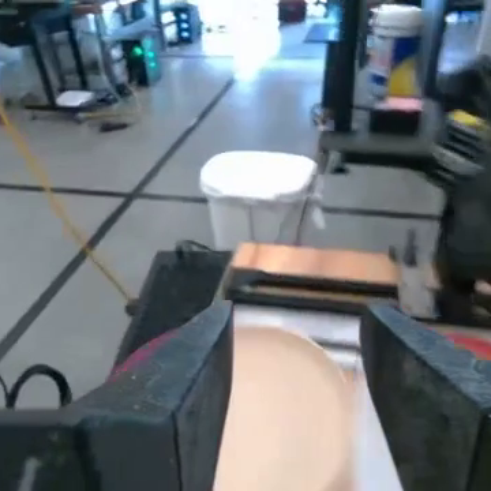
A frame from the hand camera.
To aim directly at the beige plate at x=287, y=441, the end effector must shift, in its own camera frame, down.
